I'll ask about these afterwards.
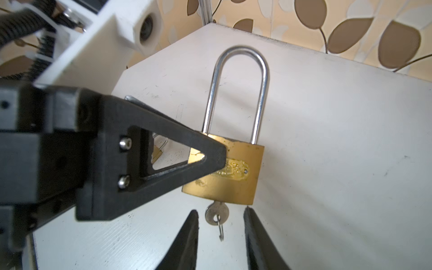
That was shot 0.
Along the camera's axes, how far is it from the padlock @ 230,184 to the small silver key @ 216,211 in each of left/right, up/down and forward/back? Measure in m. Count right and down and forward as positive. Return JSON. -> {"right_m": -0.011, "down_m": 0.022, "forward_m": 0.006}
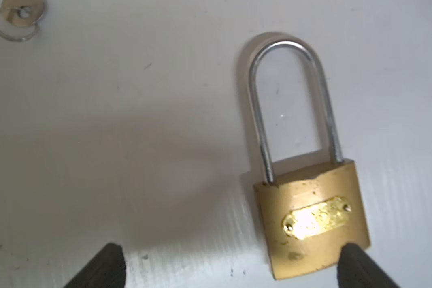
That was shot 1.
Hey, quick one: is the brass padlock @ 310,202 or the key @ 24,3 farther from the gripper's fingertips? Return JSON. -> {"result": "key"}
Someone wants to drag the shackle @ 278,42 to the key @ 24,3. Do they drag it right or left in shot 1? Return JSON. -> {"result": "left"}
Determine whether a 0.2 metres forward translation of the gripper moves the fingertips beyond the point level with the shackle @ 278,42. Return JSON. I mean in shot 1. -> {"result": true}
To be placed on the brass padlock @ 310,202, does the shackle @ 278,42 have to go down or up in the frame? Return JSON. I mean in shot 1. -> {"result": "down"}
